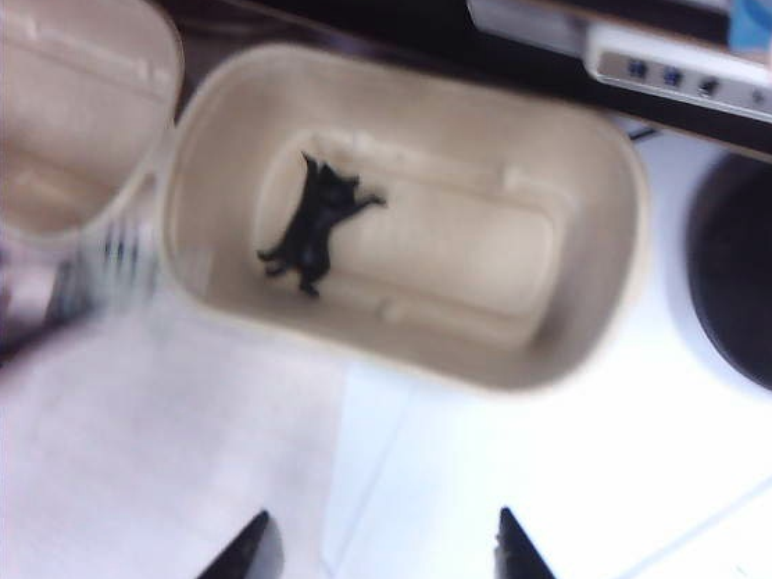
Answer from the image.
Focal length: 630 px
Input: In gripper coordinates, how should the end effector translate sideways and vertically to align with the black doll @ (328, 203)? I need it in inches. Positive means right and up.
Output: -1.9, -1.5
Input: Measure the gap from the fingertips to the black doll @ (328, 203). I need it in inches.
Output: 7.8
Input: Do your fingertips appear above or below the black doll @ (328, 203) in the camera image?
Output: below
